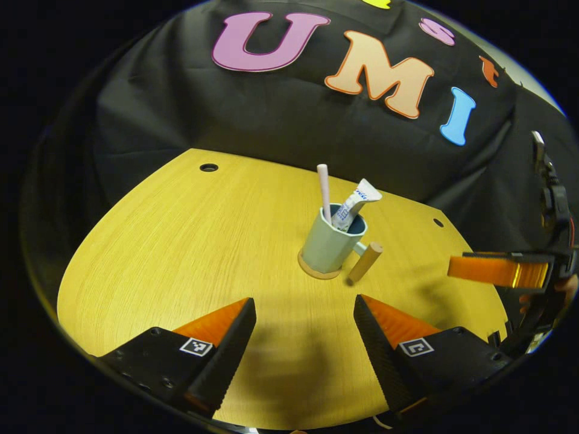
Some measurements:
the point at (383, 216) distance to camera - 50.8 centimetres
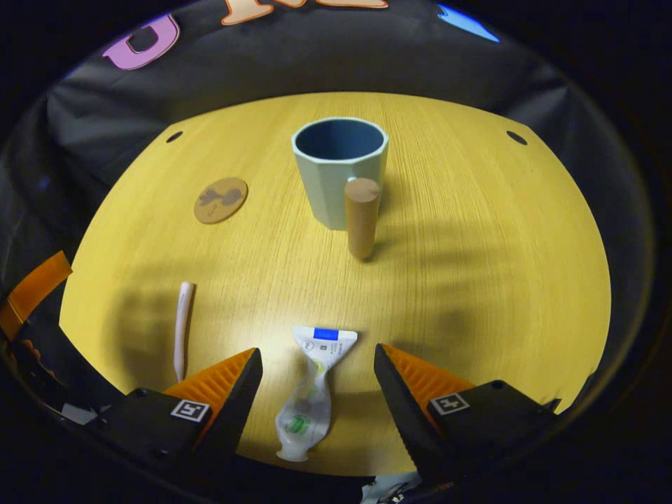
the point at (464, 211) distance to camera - 23.8 centimetres
